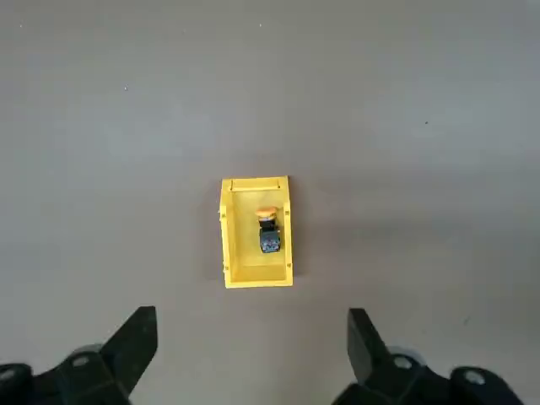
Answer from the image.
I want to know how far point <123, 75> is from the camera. 22.1 in
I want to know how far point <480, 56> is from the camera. 22.0 in
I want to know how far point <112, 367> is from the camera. 4.1 in
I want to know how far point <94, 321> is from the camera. 25.2 in
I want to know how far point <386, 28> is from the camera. 21.7 in
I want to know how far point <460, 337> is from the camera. 25.4 in
